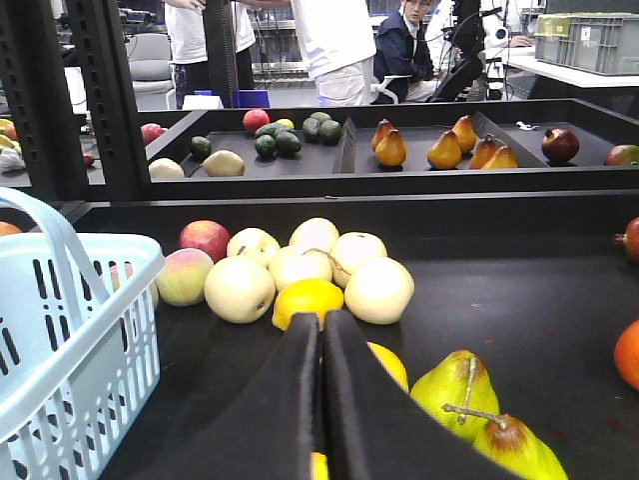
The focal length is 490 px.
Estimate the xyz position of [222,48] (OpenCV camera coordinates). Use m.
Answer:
(-0.391, -0.727, 2.069)

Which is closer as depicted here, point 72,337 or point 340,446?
point 340,446

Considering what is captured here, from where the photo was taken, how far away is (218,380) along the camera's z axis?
0.530 m

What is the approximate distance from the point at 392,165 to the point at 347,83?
752 mm

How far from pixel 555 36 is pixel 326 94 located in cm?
128.3

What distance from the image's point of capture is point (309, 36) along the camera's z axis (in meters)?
1.806

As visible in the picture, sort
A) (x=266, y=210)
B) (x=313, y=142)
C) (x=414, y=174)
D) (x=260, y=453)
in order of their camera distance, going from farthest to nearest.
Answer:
(x=313, y=142) > (x=414, y=174) > (x=266, y=210) > (x=260, y=453)

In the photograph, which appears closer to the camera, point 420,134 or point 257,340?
point 257,340

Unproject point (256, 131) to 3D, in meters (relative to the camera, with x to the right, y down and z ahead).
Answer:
(-0.186, -0.283, 1.525)

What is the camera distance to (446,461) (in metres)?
0.062

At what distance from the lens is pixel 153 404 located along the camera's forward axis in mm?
501

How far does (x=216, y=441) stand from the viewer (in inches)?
2.62

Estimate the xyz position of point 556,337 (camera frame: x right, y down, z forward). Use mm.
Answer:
(277, 132, 575)

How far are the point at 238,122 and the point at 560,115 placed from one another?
1.011 m

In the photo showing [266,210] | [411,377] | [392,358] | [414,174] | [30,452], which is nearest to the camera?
[30,452]

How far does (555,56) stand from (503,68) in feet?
1.184

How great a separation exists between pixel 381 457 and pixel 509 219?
2.679 feet

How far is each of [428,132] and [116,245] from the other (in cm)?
118.9

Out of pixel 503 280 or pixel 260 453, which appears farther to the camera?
pixel 503 280

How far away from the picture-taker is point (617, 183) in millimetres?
901

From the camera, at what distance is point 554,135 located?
1.149 m

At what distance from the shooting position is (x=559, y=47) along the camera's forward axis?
236.3 cm

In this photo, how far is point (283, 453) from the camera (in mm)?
63
